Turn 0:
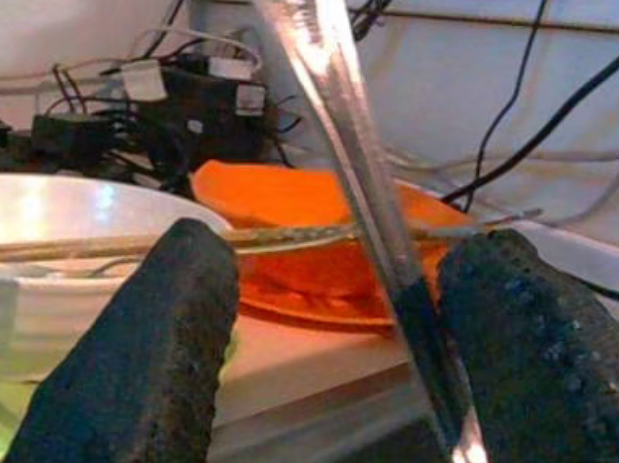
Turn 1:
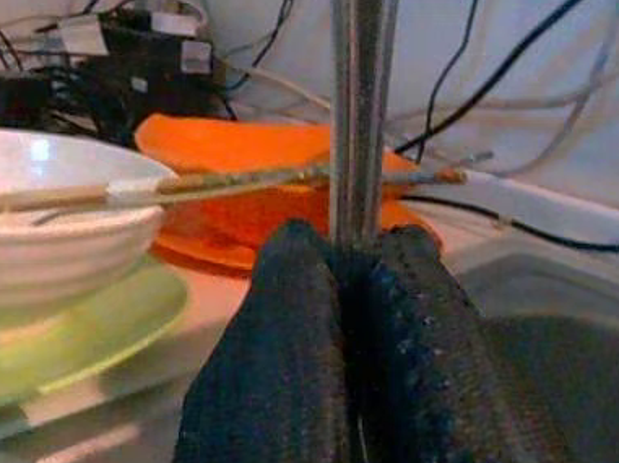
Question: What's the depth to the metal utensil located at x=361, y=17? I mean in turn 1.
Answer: 8.8 centimeters

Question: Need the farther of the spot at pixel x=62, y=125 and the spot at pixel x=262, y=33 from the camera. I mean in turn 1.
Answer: The spot at pixel x=262, y=33

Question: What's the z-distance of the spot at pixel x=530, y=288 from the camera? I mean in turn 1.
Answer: 41.8 centimeters

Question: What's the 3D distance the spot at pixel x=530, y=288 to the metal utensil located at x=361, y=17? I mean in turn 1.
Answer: 36.2 centimeters

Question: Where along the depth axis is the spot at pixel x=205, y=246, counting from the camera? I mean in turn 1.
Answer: 38.6 centimeters

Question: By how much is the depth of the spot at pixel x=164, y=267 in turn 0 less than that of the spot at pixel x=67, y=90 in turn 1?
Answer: 53.6 centimeters

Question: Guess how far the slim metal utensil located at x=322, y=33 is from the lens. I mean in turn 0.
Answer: 9.8 centimeters

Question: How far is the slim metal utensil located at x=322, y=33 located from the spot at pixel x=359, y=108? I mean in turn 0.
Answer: 1.3 centimeters

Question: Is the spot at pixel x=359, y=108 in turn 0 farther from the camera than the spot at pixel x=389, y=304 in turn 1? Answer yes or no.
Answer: Yes

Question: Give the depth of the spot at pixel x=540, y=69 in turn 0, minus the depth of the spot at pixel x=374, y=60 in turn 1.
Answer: 42.9 centimeters

